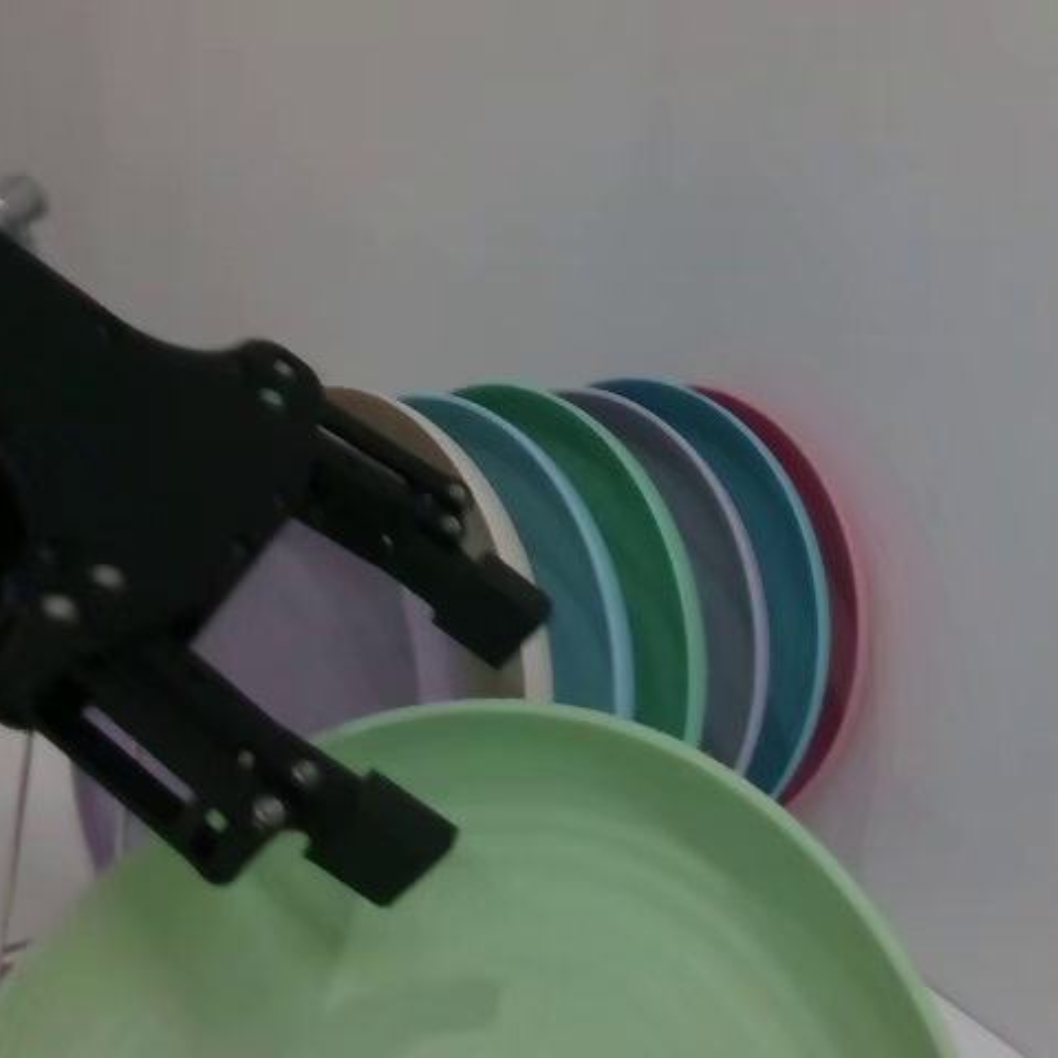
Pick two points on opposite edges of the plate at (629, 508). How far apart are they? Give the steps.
Physical size ~ 12.7 cm
Edge pixels: (532, 390), (704, 711)
Apparent size = sqrt((704 - 532)**2 + (711 - 390)**2) = 364 px
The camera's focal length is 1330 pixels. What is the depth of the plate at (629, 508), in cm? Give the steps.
Depth = focal length * physical size / apparent size = 1330 * 12.7 / 364 = 46.4 cm
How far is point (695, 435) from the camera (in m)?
0.51
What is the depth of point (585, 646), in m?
0.42
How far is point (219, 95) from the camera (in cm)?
76.9
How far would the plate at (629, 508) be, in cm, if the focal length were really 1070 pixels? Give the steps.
Depth = focal length * physical size / apparent size = 1070 * 12.7 / 364 = 37.3 cm
